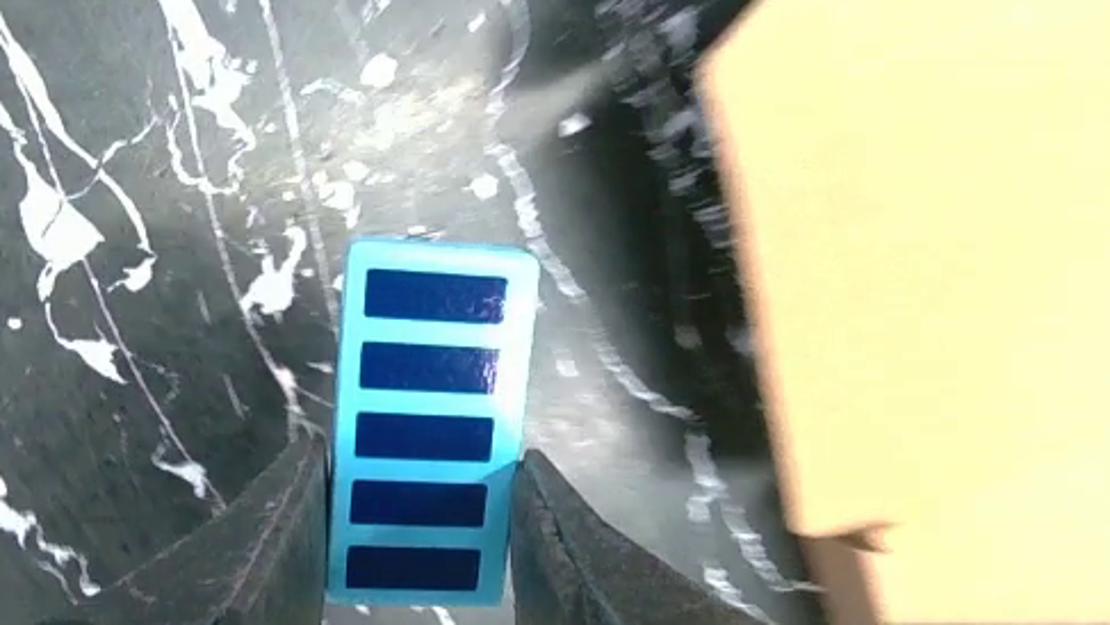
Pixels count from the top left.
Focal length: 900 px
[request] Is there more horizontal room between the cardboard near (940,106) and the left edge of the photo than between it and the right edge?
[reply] yes
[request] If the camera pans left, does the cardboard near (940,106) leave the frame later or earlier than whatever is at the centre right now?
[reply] earlier
